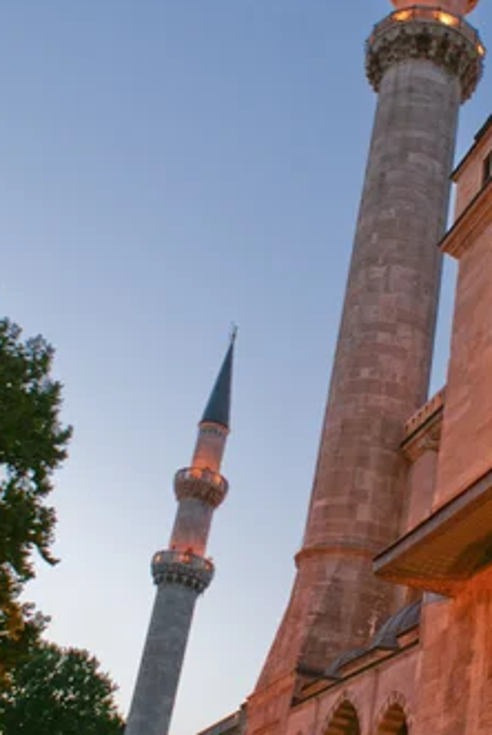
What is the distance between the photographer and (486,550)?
15.0 m

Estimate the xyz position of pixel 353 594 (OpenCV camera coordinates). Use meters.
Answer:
(2.46, 5.17, 24.66)

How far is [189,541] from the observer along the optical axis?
5067cm

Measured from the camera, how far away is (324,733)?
21231mm

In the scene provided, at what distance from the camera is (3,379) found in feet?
62.2

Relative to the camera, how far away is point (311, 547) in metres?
25.7

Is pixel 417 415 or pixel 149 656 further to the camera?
pixel 149 656

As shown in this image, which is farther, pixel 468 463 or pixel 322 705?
pixel 322 705

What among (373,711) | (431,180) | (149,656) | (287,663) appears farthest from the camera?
(149,656)

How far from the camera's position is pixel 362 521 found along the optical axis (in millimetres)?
25548

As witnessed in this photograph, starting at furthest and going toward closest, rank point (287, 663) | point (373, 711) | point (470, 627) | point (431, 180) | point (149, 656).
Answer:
point (149, 656) > point (431, 180) > point (287, 663) > point (373, 711) > point (470, 627)

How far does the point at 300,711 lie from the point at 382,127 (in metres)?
17.4

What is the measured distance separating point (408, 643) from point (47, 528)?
681cm

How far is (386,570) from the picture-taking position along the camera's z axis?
1569 centimetres

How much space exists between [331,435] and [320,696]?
7.45 metres

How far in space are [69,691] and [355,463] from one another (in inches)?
1194

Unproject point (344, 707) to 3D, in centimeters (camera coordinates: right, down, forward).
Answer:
(189, 649, 2070)

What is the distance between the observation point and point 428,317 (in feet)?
95.3

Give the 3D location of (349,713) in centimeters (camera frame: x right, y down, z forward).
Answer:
(199, 666, 2083)

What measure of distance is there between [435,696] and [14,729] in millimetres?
37671

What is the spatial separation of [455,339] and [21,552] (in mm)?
8626

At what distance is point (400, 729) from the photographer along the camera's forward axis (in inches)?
743

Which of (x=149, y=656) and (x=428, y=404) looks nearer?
(x=428, y=404)
